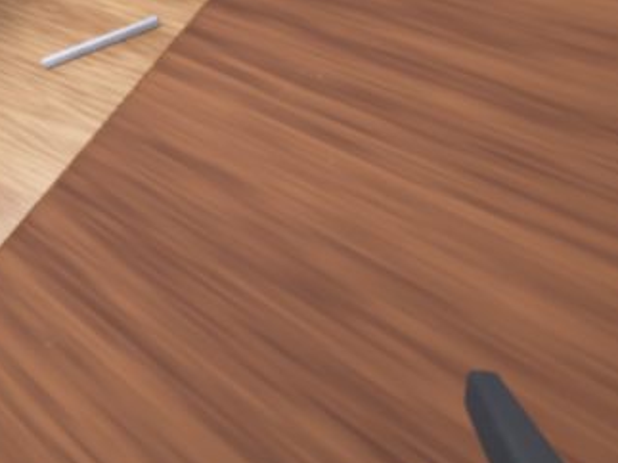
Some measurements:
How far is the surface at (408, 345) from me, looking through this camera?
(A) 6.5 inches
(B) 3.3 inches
A
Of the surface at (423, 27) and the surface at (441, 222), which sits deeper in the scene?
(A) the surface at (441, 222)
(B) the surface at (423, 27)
B
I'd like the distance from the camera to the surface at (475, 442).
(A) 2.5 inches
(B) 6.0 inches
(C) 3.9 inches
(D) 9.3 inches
B
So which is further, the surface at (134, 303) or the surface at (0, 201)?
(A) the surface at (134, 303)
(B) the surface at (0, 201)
B
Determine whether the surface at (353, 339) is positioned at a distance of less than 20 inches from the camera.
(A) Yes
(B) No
A
